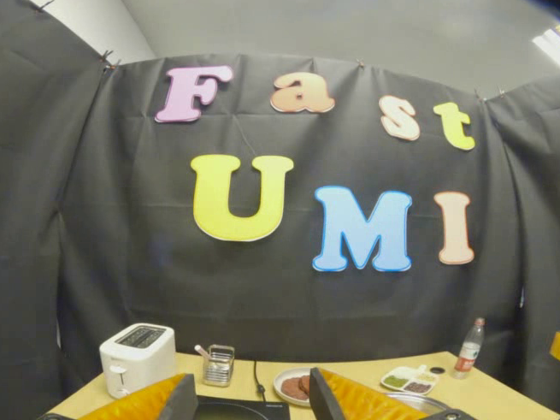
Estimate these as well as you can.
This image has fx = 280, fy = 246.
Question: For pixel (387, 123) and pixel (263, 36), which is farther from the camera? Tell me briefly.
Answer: That's pixel (263, 36).

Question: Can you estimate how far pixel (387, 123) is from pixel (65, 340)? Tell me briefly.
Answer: Best guess: 1718mm.

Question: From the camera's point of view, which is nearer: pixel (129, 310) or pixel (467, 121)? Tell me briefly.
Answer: Pixel (129, 310) is closer.

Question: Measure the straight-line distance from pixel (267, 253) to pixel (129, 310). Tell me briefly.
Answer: Best guess: 571mm.

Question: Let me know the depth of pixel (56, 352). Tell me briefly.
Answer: 617mm, roughly.

